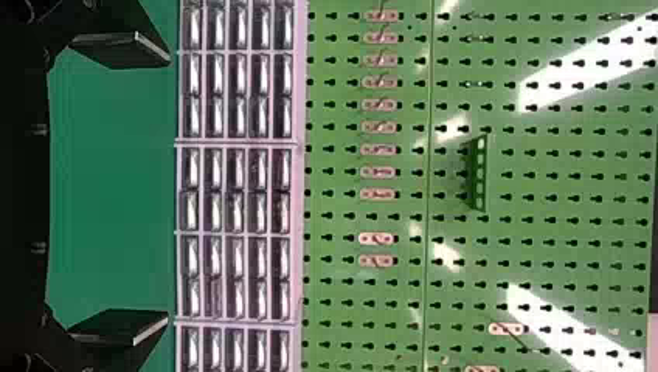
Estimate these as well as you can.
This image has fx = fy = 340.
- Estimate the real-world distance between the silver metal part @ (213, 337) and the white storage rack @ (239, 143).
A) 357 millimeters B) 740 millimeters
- A)
